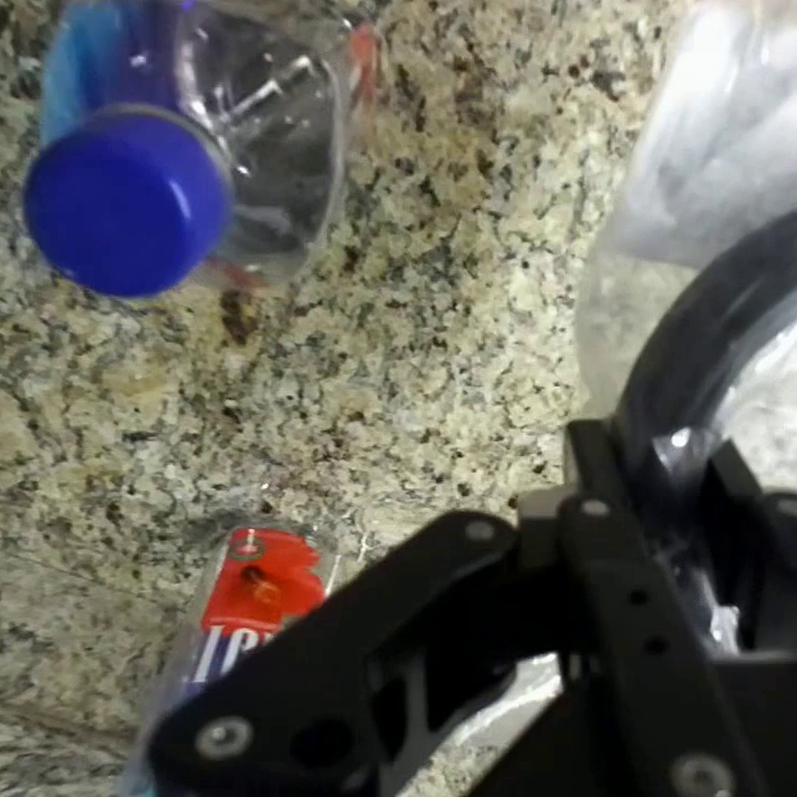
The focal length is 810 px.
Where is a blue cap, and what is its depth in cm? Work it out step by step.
Pixel: (124, 192)
Endpoints: (45, 258), (210, 151)
Span in the image = √((210 − 45)² + (258 − 151)²) = 197 px
True span ≈ 3.4 cm
Depth = focal length × true span / span in the image = 810 × 3.4 / 197 = 14.0 cm
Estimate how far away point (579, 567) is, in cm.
10.6
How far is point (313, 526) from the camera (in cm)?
39.5
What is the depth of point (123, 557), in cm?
39.6
